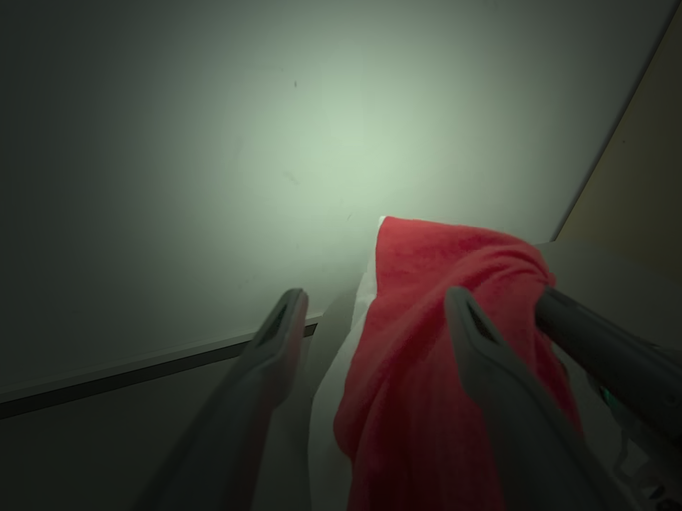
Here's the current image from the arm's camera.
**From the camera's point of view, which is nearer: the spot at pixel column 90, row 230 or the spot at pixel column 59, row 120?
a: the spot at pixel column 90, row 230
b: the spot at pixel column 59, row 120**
b

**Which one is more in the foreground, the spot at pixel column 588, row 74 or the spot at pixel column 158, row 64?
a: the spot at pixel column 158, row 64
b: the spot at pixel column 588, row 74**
a

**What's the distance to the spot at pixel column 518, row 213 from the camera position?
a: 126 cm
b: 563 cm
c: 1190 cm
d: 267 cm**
a

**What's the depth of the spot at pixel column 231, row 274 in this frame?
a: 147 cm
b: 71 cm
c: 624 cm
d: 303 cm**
b

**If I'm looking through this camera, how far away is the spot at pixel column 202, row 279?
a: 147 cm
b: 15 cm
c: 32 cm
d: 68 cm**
d

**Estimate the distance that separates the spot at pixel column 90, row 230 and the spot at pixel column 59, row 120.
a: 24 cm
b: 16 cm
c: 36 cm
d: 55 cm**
b

